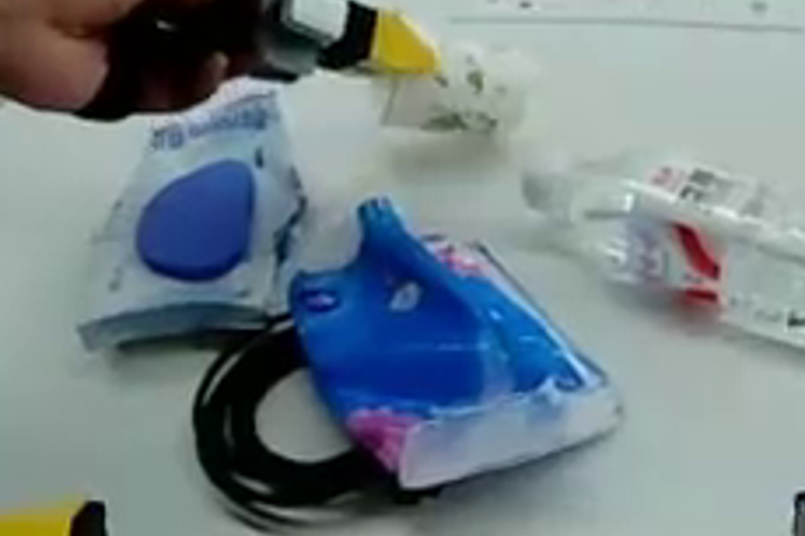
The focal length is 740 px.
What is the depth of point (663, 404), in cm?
27.9
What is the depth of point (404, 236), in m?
0.311
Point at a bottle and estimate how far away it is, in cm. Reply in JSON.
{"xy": [680, 225], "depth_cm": 29.7}
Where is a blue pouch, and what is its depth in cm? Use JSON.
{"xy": [428, 348], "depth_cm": 27.5}
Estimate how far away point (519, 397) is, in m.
0.244
